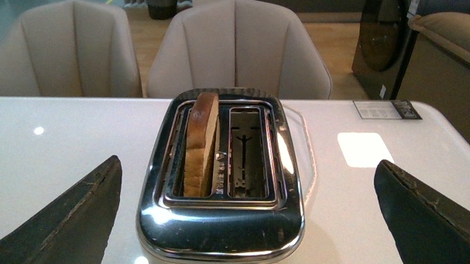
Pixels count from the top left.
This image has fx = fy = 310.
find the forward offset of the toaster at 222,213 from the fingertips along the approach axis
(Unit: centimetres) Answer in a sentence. Measured along the approach axis, the fingertips are short of the toaster at 222,213 by 10.8 cm.
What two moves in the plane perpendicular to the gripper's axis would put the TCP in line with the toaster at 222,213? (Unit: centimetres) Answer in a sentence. To line the gripper up with the toaster at 222,213 in its own frame, it should move 0.8 cm to the left and 15.2 cm down.
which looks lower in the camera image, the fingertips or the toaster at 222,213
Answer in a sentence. The toaster at 222,213 is lower in the camera image.
